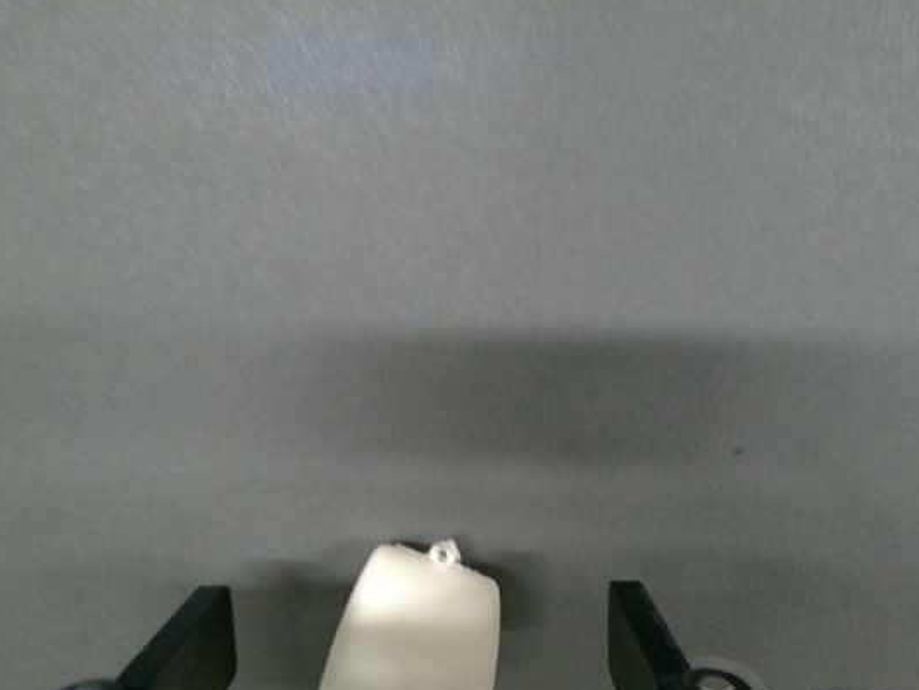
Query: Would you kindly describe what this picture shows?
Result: A smooth, off-white object with a small ring-like tab lies between two black gripper fingers on a plain grey surface.
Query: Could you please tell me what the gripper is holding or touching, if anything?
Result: The gripper doesn't appear to be gripping anything, though a pale object sits between its open jaws.
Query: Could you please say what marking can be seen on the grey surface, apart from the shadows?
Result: A tiny dark speck
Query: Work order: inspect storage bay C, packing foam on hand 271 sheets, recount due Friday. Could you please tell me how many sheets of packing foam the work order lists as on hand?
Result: The work order lists 271 sheets of packing foam on hand.
